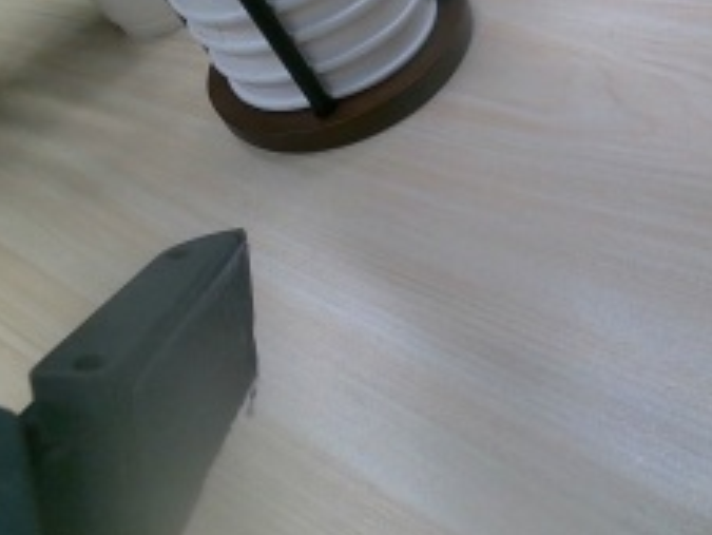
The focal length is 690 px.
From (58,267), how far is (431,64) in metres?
0.153

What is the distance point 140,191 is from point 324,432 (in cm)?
13.6

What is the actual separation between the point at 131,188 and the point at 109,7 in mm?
108

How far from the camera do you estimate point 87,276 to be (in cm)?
25.6

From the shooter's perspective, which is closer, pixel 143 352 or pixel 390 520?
pixel 143 352

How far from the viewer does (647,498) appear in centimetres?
14.3

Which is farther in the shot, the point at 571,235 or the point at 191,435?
the point at 571,235

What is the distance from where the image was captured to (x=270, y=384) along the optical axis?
0.200m

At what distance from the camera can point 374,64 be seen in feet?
0.757

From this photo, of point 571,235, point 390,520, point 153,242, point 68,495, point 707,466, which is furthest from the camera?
point 153,242

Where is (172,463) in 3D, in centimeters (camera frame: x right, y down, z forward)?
(-2.0, 2.1, 8.0)

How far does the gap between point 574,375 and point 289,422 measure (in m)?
0.076

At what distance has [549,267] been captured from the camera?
18.3cm

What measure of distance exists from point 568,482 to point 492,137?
11.2 centimetres

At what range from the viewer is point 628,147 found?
0.637 ft

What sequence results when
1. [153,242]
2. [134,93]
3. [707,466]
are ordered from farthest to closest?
1. [134,93]
2. [153,242]
3. [707,466]

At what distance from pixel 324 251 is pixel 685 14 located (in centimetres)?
14.5

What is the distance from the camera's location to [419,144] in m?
0.229

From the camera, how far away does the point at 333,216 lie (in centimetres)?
22.5

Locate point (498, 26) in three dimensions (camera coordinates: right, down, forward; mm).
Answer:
(53, -90, 247)

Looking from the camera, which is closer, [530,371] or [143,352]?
[143,352]

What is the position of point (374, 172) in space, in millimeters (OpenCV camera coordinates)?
(7, -32, 230)

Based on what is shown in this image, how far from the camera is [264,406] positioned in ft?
0.644
